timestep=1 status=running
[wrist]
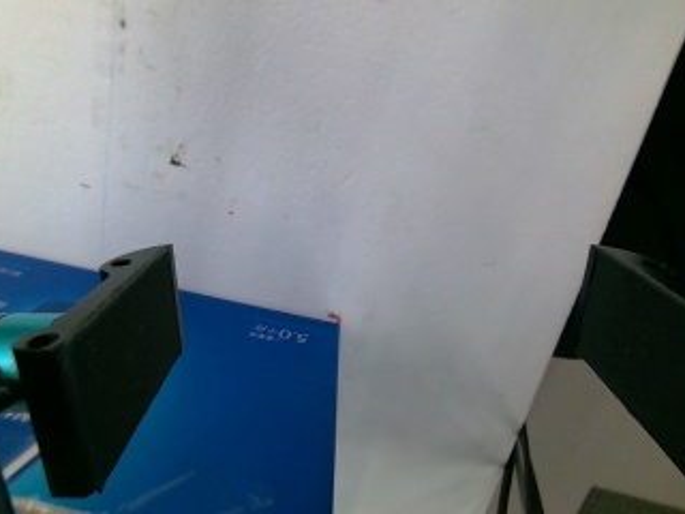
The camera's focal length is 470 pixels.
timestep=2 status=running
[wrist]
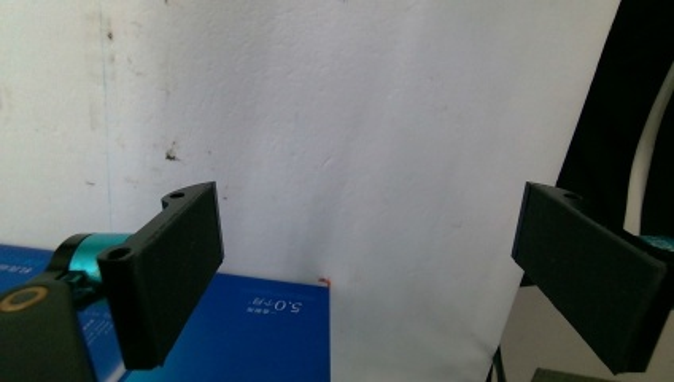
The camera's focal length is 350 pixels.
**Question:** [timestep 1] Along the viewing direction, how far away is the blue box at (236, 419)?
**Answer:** 0.194 m, roughly.

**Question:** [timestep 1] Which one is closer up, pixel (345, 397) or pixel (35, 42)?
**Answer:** I'd say pixel (35, 42).

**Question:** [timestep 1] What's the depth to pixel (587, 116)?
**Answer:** Looks like 0.259 m.

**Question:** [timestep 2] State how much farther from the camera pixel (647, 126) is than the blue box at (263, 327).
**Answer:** About 0.120 m.

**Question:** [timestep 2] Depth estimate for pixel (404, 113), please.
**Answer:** 0.218 m or so.

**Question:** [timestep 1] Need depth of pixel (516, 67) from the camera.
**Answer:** Its depth is about 0.250 m.

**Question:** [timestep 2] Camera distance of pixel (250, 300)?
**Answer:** Maybe 0.220 m.

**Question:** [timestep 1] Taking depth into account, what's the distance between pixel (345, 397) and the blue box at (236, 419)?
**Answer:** approx 0.134 m

